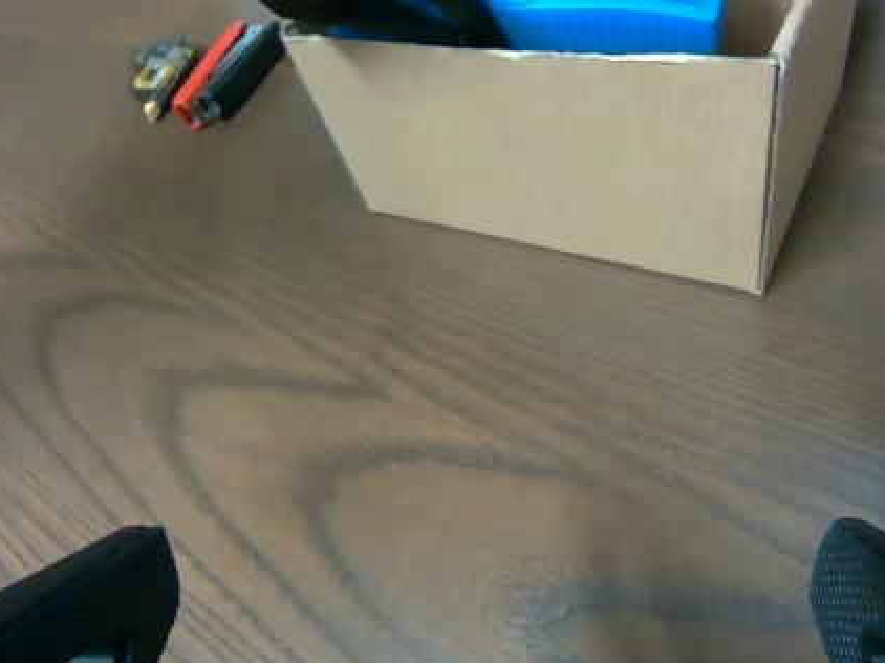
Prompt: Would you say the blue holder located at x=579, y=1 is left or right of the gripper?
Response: right

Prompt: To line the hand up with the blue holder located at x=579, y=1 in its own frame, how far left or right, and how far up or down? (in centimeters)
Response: right by 2.9 / up by 7.5

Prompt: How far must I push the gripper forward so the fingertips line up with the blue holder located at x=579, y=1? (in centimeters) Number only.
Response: 16.8

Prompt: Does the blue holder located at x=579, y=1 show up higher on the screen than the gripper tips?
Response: yes

